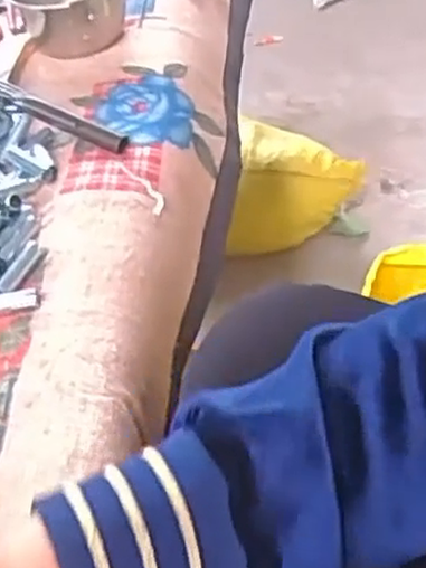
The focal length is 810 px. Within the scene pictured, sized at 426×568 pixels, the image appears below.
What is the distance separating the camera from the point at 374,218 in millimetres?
1394

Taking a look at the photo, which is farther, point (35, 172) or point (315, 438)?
point (35, 172)

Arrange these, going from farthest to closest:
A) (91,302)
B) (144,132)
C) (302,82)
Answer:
(302,82) > (144,132) > (91,302)

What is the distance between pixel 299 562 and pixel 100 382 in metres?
0.178

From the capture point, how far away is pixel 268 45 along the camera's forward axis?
2.000m

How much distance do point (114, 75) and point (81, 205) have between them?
207 millimetres

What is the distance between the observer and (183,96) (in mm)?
705

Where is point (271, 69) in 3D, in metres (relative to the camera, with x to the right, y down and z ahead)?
(0.137, -0.503, 1.889)

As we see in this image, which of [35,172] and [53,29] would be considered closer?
[35,172]

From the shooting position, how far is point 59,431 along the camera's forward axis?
41.3 cm

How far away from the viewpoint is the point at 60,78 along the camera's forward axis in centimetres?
73.9

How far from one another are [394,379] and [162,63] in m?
0.510

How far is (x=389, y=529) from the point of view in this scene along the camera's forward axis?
313 mm

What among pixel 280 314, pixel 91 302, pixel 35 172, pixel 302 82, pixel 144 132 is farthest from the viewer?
pixel 302 82

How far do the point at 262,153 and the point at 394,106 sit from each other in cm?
51.0

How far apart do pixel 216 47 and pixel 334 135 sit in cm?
91.8

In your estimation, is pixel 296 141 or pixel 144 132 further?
pixel 296 141

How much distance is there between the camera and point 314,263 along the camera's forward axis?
135.0 centimetres

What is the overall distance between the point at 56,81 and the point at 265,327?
0.405 metres

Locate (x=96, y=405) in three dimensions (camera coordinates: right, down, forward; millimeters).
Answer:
(-61, 63, 425)

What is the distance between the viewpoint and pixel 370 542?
31.3cm

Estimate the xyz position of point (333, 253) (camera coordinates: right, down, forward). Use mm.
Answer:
(196, -52, 1348)

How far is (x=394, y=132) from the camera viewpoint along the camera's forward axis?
5.560 ft
